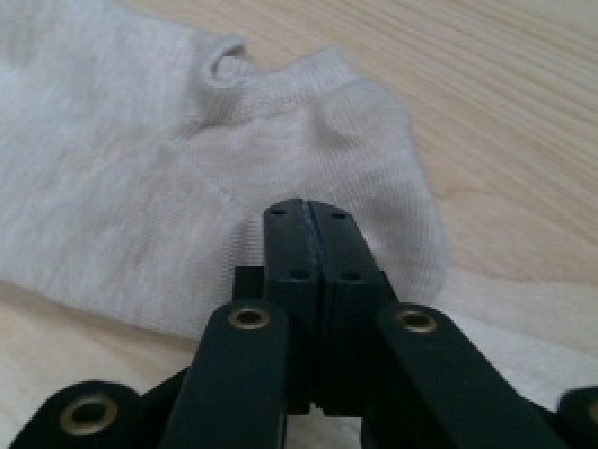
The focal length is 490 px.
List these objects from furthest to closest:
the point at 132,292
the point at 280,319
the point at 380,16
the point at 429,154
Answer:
the point at 380,16 > the point at 429,154 > the point at 132,292 > the point at 280,319

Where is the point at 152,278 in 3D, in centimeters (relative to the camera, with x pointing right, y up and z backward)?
(-2.8, -1.0, -9.2)

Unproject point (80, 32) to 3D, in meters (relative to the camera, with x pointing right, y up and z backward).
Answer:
(-0.059, 0.052, -0.128)

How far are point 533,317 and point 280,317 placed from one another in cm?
7.5

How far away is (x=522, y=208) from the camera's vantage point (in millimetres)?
132

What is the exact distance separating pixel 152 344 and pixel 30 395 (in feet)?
0.098

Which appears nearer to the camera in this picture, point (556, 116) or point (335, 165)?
point (335, 165)

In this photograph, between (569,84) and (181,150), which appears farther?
(569,84)

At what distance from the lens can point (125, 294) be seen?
90 millimetres

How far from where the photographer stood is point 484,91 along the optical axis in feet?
0.488

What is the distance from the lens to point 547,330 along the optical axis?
0.117 metres

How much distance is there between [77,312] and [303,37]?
102mm

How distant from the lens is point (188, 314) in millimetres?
90

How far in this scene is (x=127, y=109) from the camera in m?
0.115

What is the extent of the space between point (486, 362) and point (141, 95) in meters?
0.096

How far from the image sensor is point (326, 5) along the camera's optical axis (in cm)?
15.6

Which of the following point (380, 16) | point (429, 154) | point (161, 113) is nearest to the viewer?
point (161, 113)

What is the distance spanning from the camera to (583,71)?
0.159m

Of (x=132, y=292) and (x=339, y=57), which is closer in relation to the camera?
(x=132, y=292)

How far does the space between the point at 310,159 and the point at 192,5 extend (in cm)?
7.3

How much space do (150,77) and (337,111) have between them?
0.048 m

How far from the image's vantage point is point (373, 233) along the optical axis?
10.4 centimetres

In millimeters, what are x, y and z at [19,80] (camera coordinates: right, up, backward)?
(-70, 36, -117)
